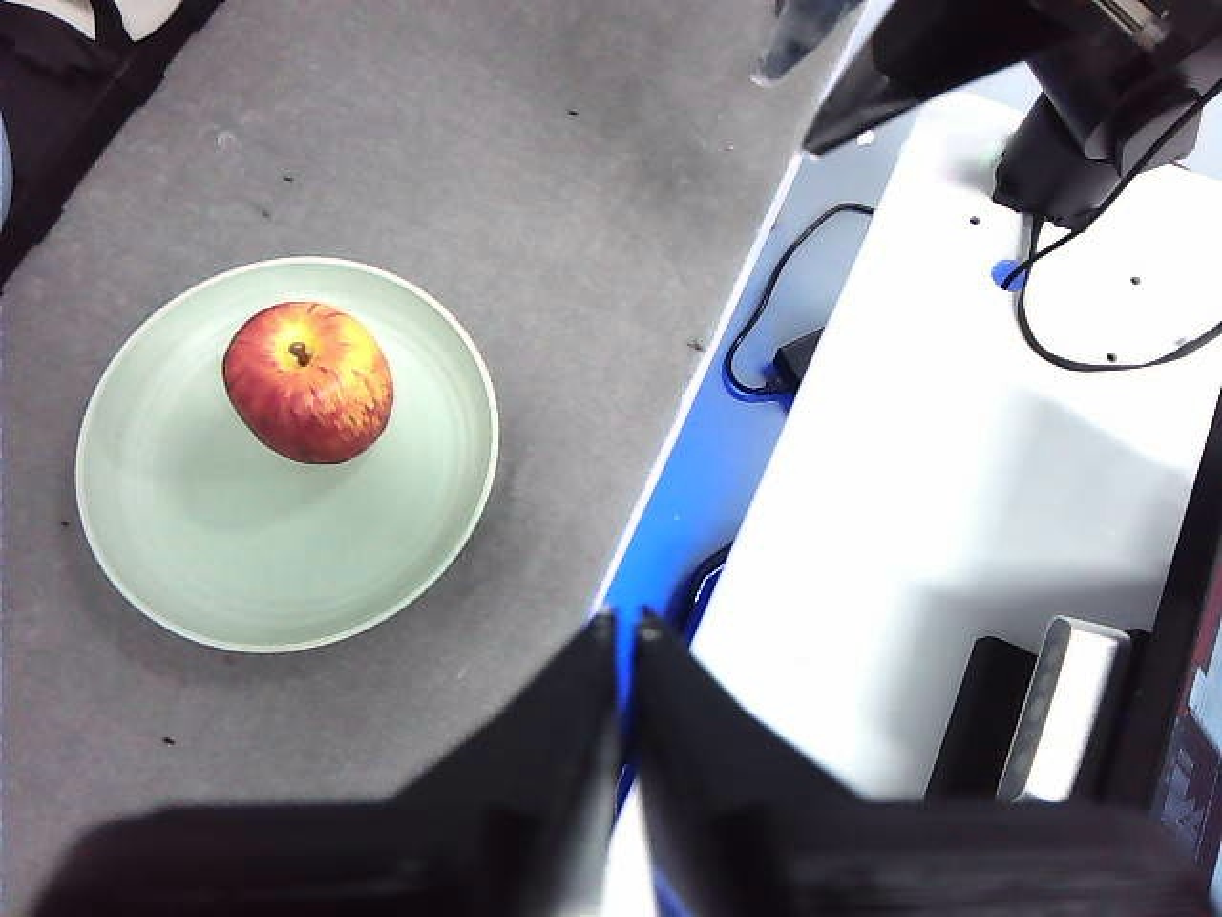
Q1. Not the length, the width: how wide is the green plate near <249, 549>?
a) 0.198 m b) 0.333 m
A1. a

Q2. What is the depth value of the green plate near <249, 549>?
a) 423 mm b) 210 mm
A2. a

